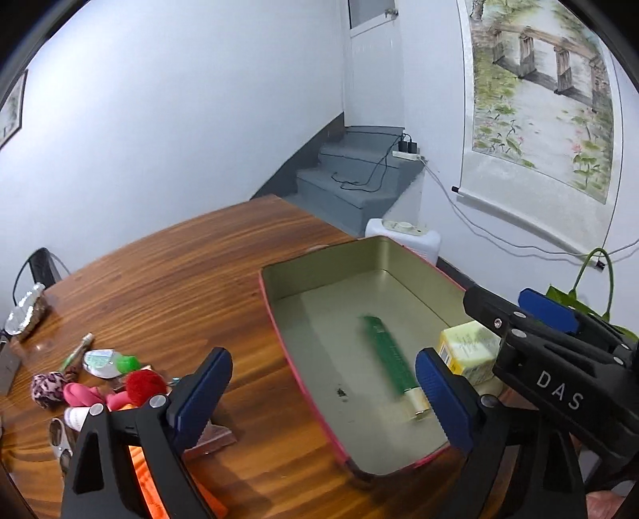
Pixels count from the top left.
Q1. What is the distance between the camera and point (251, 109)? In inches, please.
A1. 55.1

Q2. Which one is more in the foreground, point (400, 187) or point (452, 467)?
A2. point (452, 467)

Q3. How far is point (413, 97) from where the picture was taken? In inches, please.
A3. 40.6

